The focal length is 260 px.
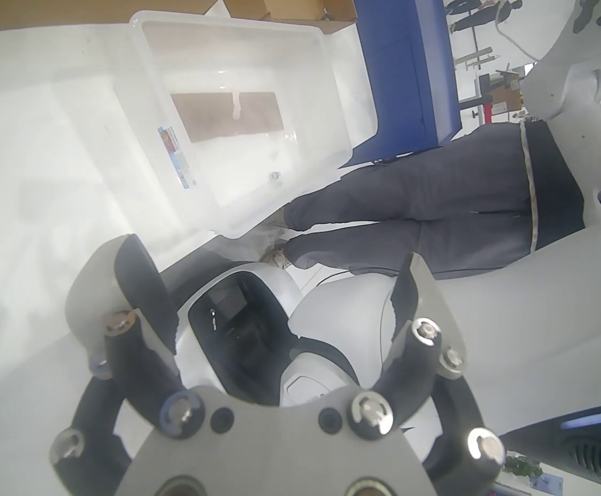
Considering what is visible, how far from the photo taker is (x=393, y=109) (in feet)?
2.615

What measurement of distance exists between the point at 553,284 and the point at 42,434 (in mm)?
568

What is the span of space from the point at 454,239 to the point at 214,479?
80.6 cm

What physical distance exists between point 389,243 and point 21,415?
869mm

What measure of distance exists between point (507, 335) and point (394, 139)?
0.697 meters

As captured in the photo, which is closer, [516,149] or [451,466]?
[451,466]

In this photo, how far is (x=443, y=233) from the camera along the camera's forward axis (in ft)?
2.449

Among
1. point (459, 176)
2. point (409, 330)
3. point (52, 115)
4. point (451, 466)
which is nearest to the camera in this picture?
point (451, 466)

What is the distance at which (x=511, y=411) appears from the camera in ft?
1.014

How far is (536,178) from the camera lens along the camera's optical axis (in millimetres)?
576

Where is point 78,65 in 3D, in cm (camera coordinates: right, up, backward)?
(-21.5, 17.8, -21.3)

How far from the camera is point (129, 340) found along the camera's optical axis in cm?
7.1

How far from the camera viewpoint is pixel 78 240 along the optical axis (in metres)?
0.218

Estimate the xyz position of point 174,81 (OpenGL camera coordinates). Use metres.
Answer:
(-0.153, 0.204, -0.290)

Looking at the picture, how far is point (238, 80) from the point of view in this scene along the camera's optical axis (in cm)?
36.7

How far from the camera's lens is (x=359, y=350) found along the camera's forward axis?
38.6 centimetres

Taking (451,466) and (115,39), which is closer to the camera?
(451,466)

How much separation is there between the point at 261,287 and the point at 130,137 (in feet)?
2.174

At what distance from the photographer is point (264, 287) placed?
0.862 metres

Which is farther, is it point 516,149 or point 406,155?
point 406,155

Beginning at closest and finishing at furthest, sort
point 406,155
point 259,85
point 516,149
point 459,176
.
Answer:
point 259,85 < point 516,149 < point 459,176 < point 406,155

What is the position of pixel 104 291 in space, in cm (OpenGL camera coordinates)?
(-6.6, -1.5, -8.0)

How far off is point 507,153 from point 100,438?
0.837 metres
